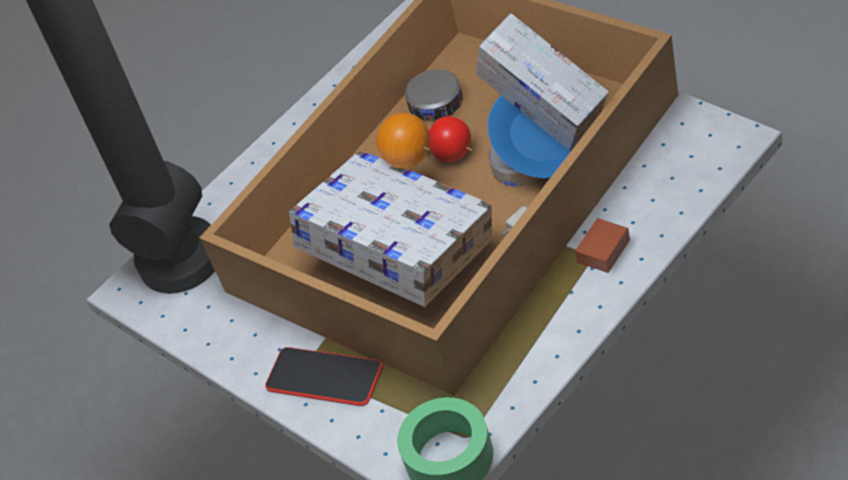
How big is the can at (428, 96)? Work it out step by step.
True size ≈ 8.4 cm
Opposite edges: (407, 104), (460, 86)
Apparent size = √((460 - 407)² + (104 - 86)²) = 56 px
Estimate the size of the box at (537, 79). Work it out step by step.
True size ≈ 18.6 cm
Opposite edges: (486, 39), (592, 123)
Apparent size = √((592 - 486)² + (123 - 39)²) = 135 px
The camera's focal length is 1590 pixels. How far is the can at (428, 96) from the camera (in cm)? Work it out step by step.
Depth = focal length · true size / apparent size = 1590 · 8.4 / 56 = 238.5 cm
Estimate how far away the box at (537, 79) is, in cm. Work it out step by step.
Depth = focal length · true size / apparent size = 1590 · 18.6 / 135 = 219.1 cm
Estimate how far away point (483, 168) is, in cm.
231.4
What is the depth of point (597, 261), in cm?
213.4
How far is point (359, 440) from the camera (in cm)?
204.5
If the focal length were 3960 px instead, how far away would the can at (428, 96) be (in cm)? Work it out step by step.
Depth = focal length · true size / apparent size = 3960 · 8.4 / 56 = 594.0 cm
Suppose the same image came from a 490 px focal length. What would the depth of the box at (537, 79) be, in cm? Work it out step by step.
Depth = focal length · true size / apparent size = 490 · 18.6 / 135 = 67.5 cm
